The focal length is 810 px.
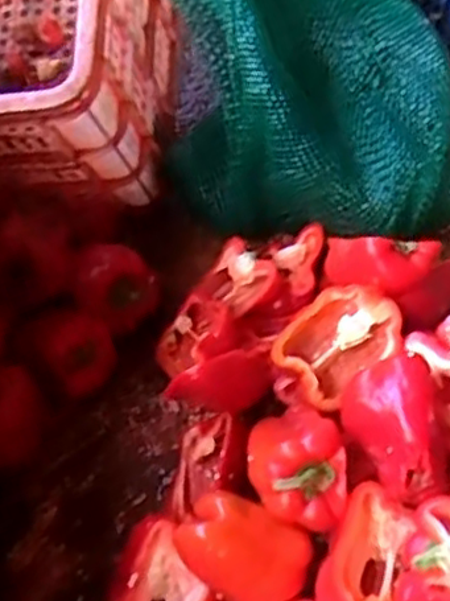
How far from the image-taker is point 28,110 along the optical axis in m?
0.66

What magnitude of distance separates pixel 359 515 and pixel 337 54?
48.9cm

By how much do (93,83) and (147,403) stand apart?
0.28m

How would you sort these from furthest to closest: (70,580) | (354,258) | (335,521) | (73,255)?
(73,255), (354,258), (70,580), (335,521)

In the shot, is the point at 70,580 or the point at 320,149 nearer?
the point at 70,580

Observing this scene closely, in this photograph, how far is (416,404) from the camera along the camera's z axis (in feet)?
1.83

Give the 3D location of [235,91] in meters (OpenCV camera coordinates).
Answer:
(0.010, -0.199, 0.766)

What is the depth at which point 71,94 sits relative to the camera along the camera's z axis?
2.131 feet

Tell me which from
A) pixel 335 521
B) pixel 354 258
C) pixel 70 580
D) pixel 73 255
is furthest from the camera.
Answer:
pixel 73 255

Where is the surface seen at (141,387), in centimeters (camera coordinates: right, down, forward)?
(-7.8, 8.1, 76.3)

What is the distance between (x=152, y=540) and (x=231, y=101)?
0.42m

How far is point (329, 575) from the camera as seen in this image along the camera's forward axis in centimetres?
55.4

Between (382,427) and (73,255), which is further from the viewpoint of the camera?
(73,255)

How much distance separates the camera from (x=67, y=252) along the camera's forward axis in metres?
0.79

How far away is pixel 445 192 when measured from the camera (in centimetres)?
79.5

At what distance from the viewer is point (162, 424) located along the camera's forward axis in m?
0.72

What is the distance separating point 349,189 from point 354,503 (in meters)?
0.32

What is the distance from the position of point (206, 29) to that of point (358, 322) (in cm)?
33.5

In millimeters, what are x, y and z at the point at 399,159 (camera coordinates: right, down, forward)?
(168, -136, 771)

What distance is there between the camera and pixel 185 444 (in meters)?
0.69

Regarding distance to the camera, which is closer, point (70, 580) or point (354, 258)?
point (70, 580)

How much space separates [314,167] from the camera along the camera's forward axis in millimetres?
752

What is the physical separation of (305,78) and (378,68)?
77mm
